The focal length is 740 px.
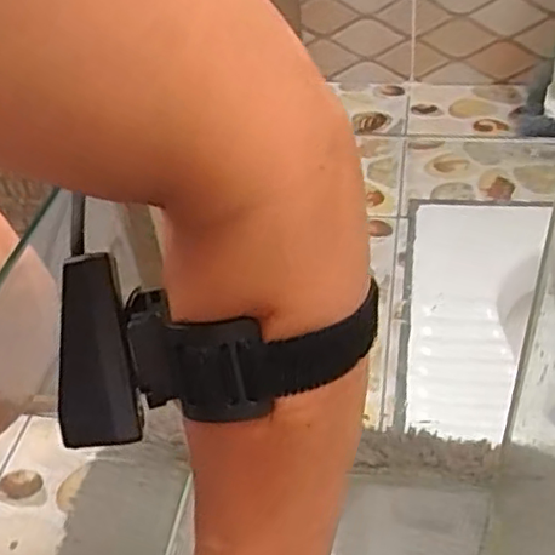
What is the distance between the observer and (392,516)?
0.524 meters

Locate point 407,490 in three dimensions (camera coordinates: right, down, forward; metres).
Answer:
(0.098, 0.160, 0.542)

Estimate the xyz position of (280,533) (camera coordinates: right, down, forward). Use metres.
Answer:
(0.001, 0.095, 0.270)

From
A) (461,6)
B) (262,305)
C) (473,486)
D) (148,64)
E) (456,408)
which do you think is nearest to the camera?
(148,64)

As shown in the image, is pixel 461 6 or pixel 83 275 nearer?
pixel 83 275

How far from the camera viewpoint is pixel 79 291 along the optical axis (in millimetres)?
266

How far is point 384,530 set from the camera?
0.517 meters

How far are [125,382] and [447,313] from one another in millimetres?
486

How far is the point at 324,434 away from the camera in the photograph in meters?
0.261

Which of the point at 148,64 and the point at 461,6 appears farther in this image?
the point at 461,6

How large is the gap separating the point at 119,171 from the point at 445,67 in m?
0.890

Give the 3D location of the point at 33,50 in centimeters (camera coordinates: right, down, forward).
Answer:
(-5.3, -5.0, 16.8)

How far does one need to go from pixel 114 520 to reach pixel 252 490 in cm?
32.3

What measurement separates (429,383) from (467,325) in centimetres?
8.2

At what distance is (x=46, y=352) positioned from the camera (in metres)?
0.626

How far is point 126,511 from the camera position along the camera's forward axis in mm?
550

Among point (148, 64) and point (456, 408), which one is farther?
point (456, 408)

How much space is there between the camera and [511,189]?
83.1 cm

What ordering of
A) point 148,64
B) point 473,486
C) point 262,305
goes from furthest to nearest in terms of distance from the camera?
point 473,486 > point 262,305 > point 148,64

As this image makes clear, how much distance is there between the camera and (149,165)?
0.200 m

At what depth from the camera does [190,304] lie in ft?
0.787

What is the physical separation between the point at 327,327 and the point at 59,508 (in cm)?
40.5

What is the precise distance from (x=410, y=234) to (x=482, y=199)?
102 mm
